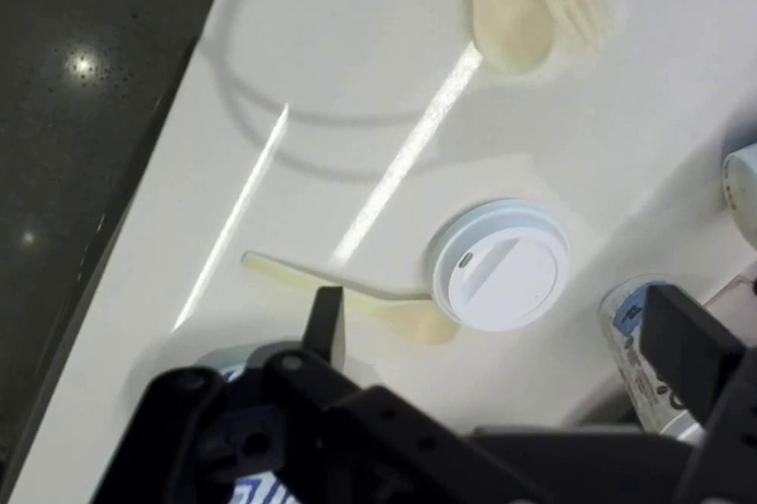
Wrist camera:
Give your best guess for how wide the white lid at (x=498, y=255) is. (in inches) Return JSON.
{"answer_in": 3.6}
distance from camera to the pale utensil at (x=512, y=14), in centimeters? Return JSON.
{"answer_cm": 26.4}
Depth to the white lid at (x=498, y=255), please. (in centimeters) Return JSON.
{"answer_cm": 34.9}
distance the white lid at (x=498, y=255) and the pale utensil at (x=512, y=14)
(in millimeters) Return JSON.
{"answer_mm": 146}
